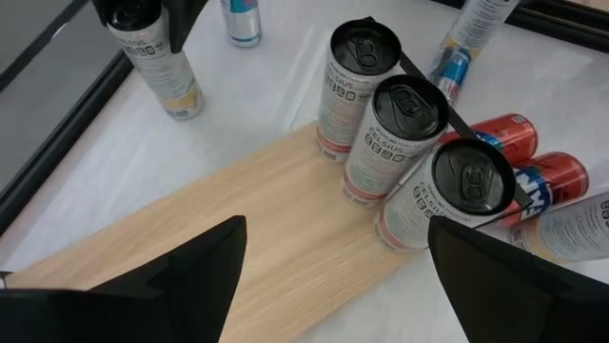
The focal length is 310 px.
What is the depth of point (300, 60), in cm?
47.2
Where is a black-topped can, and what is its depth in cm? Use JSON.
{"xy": [364, 50], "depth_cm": 23.0}
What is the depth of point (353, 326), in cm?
33.4
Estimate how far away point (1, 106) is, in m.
1.31
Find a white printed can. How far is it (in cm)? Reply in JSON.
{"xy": [404, 123], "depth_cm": 20.8}
